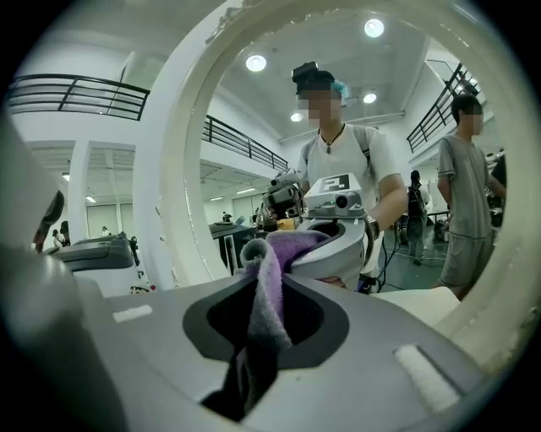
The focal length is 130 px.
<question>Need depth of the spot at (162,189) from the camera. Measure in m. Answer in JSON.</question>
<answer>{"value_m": 0.19}</answer>
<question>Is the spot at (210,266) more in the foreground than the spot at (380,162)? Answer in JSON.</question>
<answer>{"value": true}</answer>
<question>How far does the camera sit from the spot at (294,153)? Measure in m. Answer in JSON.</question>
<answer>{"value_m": 5.57}</answer>
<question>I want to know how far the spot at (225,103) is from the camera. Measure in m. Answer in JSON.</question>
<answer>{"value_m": 3.06}</answer>
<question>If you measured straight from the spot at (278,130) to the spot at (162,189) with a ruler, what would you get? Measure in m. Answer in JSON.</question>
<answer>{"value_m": 6.26}</answer>
